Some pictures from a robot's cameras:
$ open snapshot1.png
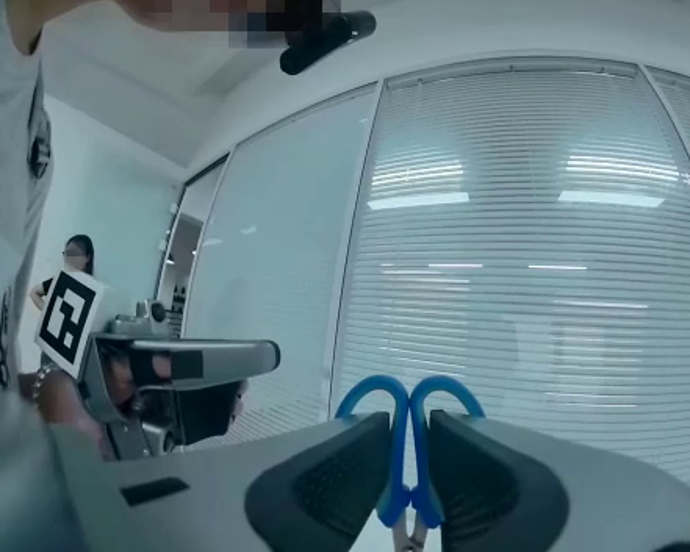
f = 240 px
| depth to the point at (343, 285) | 0.73m |
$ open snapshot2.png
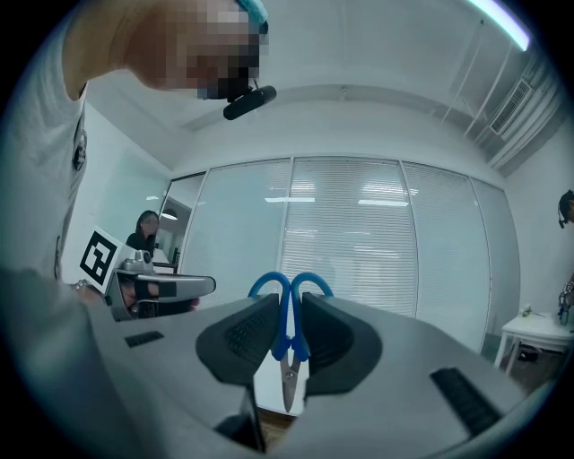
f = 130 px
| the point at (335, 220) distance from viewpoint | 1.04m |
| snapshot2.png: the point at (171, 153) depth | 1.76m |
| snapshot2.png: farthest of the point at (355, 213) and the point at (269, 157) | the point at (269, 157) |
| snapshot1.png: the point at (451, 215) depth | 0.60m |
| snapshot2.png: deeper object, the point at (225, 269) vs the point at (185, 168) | the point at (185, 168) |
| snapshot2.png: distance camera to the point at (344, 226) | 1.01m |
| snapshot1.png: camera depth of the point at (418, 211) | 0.66m |
